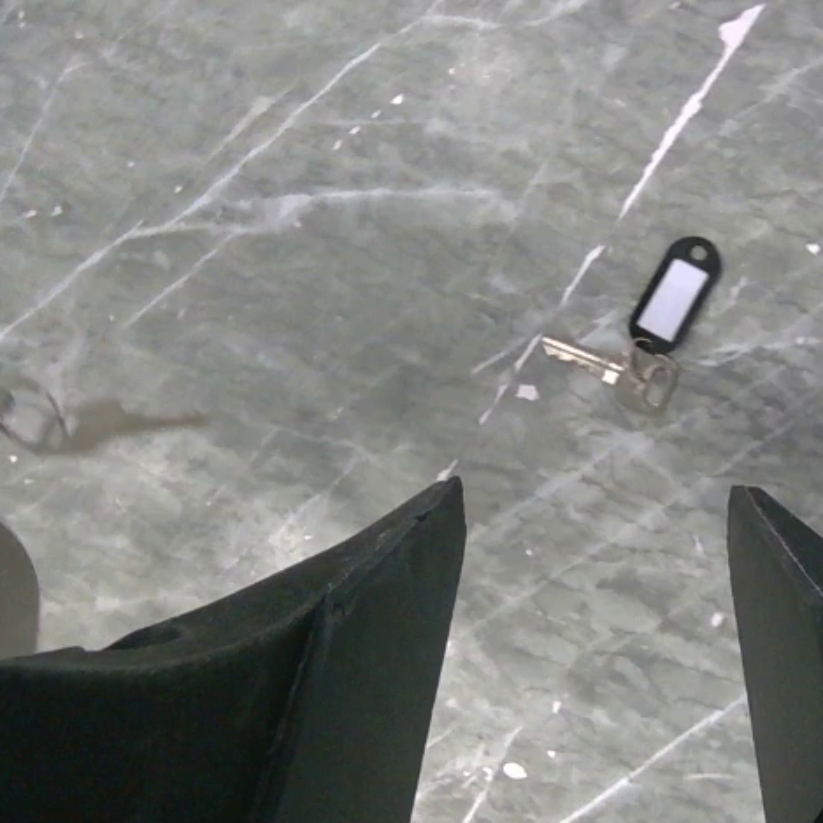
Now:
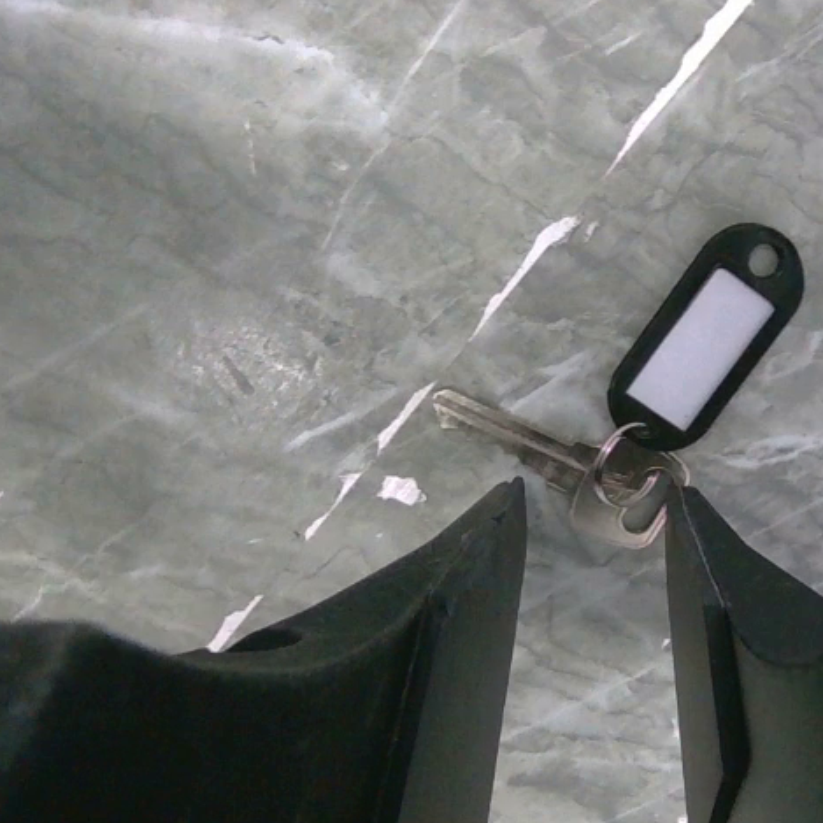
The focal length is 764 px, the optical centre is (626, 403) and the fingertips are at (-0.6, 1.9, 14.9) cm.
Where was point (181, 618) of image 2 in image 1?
[416, 475]
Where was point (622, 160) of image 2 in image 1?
[622, 217]
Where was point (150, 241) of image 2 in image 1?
[416, 279]
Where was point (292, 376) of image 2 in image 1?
[475, 336]
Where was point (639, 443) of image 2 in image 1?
[646, 350]
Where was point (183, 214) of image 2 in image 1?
[430, 266]
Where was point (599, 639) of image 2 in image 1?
[642, 479]
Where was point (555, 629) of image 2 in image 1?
[615, 472]
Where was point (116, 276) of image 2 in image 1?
[401, 297]
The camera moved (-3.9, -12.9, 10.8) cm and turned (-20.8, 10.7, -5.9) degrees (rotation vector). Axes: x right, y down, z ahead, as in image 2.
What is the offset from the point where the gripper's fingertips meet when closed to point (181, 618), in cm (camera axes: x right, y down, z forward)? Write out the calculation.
Match in image 1: (416, 475)
Lens distortion: small
Corrected for the turn = (416, 475) rotated by (20.8, -10.7, 5.9) degrees = (247, 153)
Shift in y = 153 − 618 = -465 px
Pixels from centre = 153 − 403 = -250 px
Depth = (focal length × move down − pixels from centre × move ahead) ÷ shift = (764 × (-12.9) − (-250) × 10.8) ÷ (-465) = (-9855.6 − (-2700)) ÷ (-465) = -7155.6 ÷ (-465) = 15.4 cm
Right of the camera = (x − centre x) × depth ÷ focal length = (181 − 626) × 15.4 ÷ 764 = -9.0 cm
Down from the camera = (y − centre y) × depth ÷ focal length = (618 − 403) × 15.4 ÷ 764 = 4.3 cm
Offset = (right, down, depth) − fingertips = (-9.0, 4.3, 15.4) − (-0.6, 1.9, 14.9) = (-8.4, 2.4, 0.5) cm
Is that point where the fingertips would close? no
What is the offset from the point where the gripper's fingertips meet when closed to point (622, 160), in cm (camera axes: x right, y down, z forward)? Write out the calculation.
Match in image 1: (622, 217)
Lens distortion: small
Corrected for the turn = (622, 217) rotated by (20.8, -10.7, 5.9) degrees = (502, -137)
Shift in y = -137 − 160 = -297 px
Pixels from centre = -137 − 403 = -540 px
Depth = (focal length × move down − pixels from centre × move ahead) ÷ shift = (764 × (-12.9) − (-540) × 10.8) ÷ (-297) = (-9855.6 − (-5832)) ÷ (-297) = -4023.6 ÷ (-297) = 13.5 cm
Right of the camera = (x − centre x) × depth ÷ focal length = (622 − 626) × 13.5 ÷ 764 = -0.1 cm
Down from the camera = (y − centre y) × depth ÷ focal length = (160 − 403) × 13.5 ÷ 764 = -4.3 cm
Offset = (right, down, depth) − fingertips = (-0.1, -4.3, 13.5) − (-0.6, 1.9, 14.9) = (0.5, -6.2, -1.4) cm
Is that point where the fingertips would close? no
